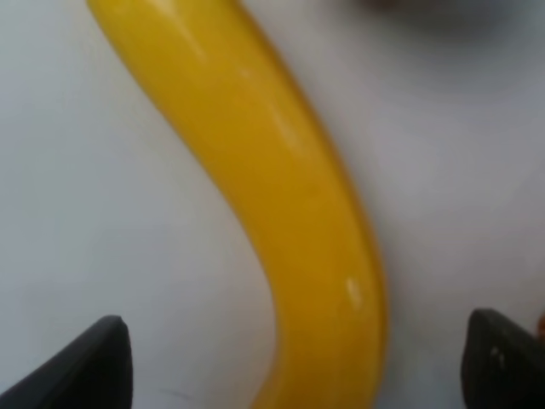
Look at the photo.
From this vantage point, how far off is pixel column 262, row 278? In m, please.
Approximately 0.174 m.
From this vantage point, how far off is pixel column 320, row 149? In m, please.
Approximately 0.143 m.
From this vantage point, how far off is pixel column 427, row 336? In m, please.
Approximately 0.190 m.
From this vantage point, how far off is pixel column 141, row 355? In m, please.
Approximately 0.171 m.
